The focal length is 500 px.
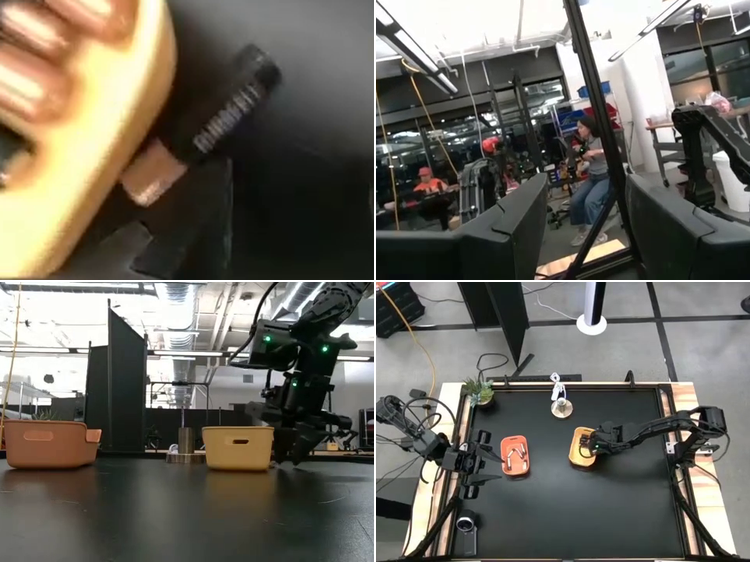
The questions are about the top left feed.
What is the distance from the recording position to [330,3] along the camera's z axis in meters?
0.12

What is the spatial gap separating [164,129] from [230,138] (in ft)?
0.05

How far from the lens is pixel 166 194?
88 millimetres

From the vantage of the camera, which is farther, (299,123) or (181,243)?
(299,123)

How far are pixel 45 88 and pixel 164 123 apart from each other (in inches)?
1.14

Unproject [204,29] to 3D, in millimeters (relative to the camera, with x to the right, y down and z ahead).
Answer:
(5, -27, 121)

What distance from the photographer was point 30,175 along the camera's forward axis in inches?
4.72

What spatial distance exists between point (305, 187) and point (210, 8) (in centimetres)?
5.0

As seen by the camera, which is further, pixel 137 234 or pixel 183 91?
pixel 183 91

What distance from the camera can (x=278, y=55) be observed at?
0.391 ft

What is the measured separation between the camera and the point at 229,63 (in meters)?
0.12

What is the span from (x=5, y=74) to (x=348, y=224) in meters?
0.09

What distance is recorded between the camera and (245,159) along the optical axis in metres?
0.12

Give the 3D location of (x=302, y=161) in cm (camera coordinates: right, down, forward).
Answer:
(2.8, 0.5, 12.1)

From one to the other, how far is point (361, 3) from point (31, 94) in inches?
3.08

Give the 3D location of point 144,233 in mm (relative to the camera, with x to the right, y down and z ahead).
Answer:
(-6, 13, 74)

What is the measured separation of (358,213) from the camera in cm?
12.0

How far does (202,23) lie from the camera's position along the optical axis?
121 mm

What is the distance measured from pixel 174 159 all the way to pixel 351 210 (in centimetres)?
4.5

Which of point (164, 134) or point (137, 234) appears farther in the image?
point (164, 134)

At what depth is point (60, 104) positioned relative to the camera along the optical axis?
0.11m
